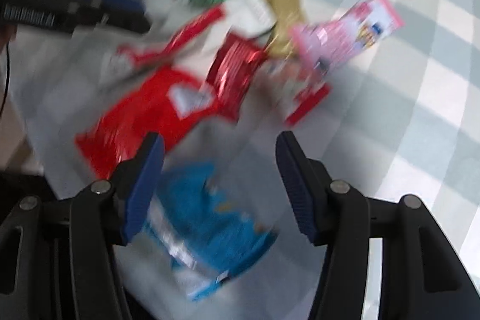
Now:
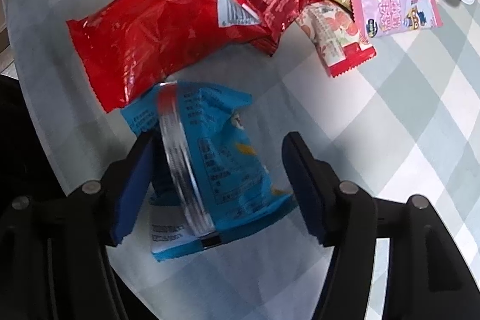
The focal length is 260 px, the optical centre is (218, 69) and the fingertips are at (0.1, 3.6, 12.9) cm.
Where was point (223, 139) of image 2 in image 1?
[204, 208]
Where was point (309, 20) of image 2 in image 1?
[261, 82]
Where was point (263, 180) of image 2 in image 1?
[244, 228]
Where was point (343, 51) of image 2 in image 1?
[296, 100]
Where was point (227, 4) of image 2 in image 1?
[181, 99]
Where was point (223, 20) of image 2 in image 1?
[181, 112]
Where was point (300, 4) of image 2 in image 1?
[249, 72]
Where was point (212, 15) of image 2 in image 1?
[173, 110]
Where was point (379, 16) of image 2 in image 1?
[327, 52]
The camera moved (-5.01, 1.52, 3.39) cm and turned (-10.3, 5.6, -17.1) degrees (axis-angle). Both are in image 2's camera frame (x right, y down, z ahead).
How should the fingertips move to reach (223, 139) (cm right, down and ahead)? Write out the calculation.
Same point in image 1: (204, 208)
Lens distortion: too large to triangulate
Depth by eye ≈ 12.2 cm
Right of the camera = (x - centre x) * depth / focal length = (223 - 218) * 12.2 / 260 = 0.2 cm
Down from the camera = (y - centre y) * depth / focal length = (139 - 69) * 12.2 / 260 = 3.3 cm
From the fingertips = (right, down, depth) - fingertips = (0.2, 3.3, 12.2) - (0.1, 3.6, 12.9) = (0.1, -0.3, -0.7) cm
Is that point where the fingertips would close? yes
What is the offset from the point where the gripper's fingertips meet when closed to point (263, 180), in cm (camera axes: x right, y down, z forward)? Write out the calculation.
Same point in image 1: (244, 228)
Lens distortion: too large to triangulate
Depth by eye ≈ 11.7 cm
Right of the camera ≈ 2.2 cm
Down from the camera ≈ 5.4 cm
From the fingertips = (right, down, depth) - fingertips = (2.2, 5.4, 11.7) - (0.1, 3.6, 12.9) = (2.1, 1.8, -1.2) cm
Is that point where the fingertips would close? maybe
